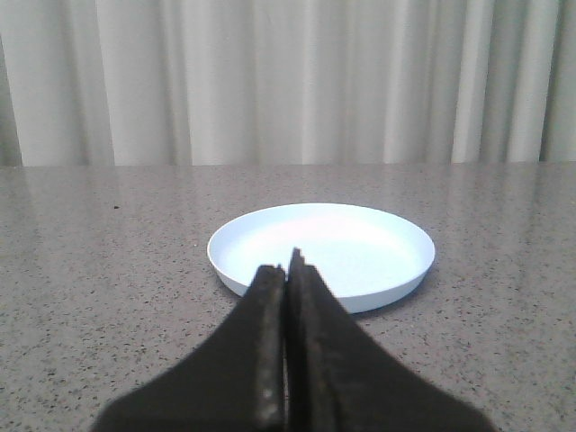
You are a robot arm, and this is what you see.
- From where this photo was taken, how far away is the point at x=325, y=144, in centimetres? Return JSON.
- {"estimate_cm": 71.0}
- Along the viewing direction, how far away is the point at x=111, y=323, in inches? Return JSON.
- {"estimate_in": 11.9}
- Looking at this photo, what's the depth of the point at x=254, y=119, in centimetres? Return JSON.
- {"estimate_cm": 71.3}
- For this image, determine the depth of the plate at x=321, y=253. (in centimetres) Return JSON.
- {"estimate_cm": 39.6}
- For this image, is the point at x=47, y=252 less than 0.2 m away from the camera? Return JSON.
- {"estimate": false}
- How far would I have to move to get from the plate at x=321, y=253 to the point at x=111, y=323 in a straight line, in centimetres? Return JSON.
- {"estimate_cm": 18.1}
